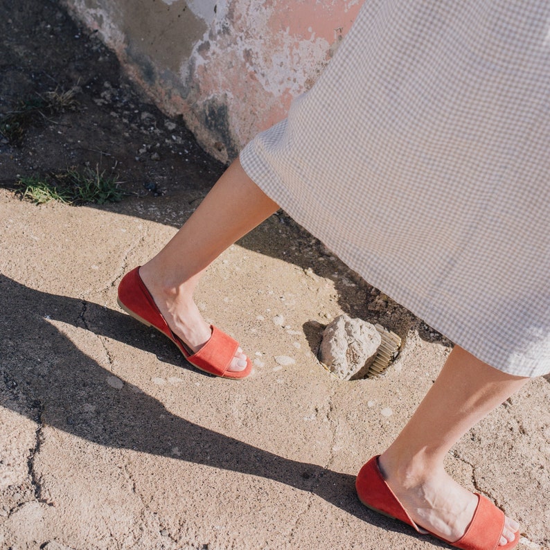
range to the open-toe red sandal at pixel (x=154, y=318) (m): 1.49
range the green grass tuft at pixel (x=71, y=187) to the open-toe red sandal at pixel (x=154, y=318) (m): 0.42
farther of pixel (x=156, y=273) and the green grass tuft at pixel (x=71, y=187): green grass tuft at pixel (x=71, y=187)
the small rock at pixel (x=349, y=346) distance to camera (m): 1.62
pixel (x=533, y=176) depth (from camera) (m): 1.12
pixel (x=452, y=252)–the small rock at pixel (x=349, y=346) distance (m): 0.46
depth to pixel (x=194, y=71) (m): 1.95
